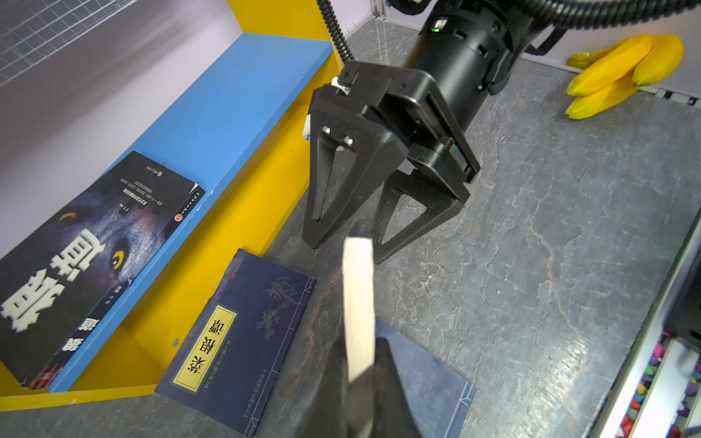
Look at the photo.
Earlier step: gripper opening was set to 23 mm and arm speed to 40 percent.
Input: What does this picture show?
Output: A black robot gripper reaches over a grey surface with dark blue books, next to a yellow and blue shelf holding another book, with yellow bananas in the background.
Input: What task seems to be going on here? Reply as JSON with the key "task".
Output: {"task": "handling books beside a shelf"}
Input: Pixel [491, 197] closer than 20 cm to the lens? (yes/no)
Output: no
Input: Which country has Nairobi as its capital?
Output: Nairobi is the capital of Kenya.
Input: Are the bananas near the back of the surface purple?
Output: No, the bananas are yellow.
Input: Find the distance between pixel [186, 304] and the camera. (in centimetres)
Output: 37.6 cm
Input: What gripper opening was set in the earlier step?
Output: 23 mm
